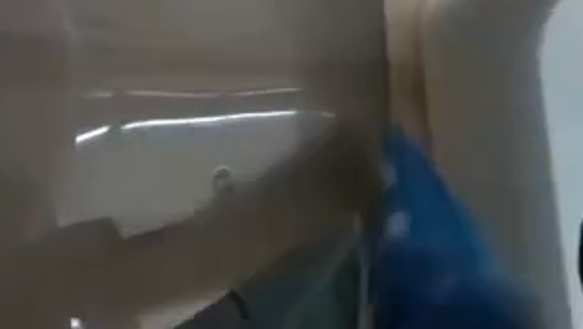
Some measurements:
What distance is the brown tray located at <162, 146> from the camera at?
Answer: Around 17.4 cm.
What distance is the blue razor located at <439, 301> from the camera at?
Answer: Around 11.2 cm.
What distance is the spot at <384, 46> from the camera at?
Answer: Around 21.0 cm.
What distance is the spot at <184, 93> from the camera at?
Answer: Around 17.8 cm.
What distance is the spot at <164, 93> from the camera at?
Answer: Around 17.5 cm.
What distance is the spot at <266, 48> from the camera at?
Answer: Around 19.0 cm.
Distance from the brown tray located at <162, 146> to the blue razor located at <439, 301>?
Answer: Around 9.1 cm.
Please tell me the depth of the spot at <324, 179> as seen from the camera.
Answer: Around 19.7 cm.
